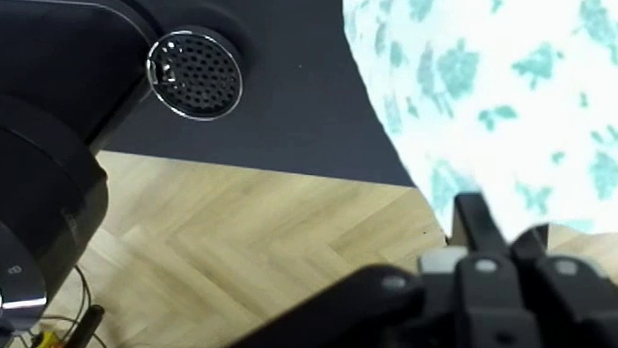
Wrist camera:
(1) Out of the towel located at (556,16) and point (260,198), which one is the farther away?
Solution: I think point (260,198).
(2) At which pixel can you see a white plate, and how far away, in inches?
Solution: I'd need a view that shows the white plate, and this one doesn't.
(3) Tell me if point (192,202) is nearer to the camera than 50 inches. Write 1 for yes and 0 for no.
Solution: 0
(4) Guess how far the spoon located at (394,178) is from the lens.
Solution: I don't see any spoon in this image.
